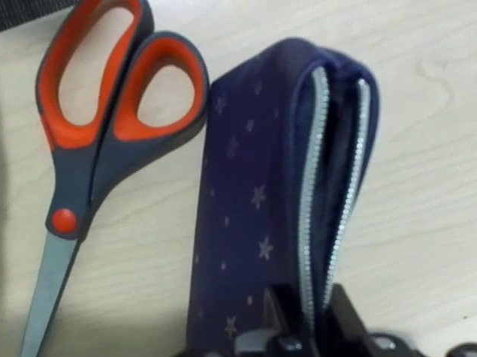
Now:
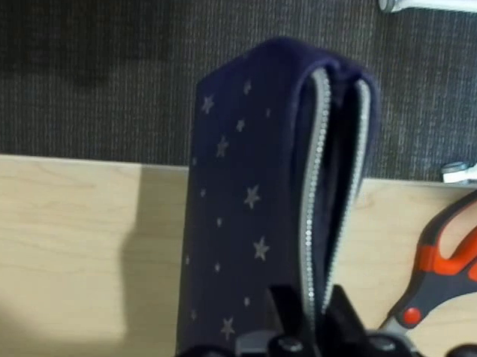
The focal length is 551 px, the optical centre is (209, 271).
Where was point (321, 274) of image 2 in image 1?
moved
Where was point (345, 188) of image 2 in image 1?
moved
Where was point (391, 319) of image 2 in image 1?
[52, 234]
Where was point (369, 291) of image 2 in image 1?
[11, 207]
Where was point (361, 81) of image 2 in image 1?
moved
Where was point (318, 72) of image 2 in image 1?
moved
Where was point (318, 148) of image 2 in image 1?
moved
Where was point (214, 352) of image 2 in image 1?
on the gripper
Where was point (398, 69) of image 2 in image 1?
out of view
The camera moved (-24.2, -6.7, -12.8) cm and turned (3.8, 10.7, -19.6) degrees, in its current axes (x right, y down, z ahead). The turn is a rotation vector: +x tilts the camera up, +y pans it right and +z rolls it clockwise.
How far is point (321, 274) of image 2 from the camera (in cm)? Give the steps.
Same point in image 1: it moved, so can't triangulate
Depth ≈ 16.0 cm
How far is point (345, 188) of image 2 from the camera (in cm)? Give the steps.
Same point in image 1: it moved, so can't triangulate
Depth ≈ 15.9 cm
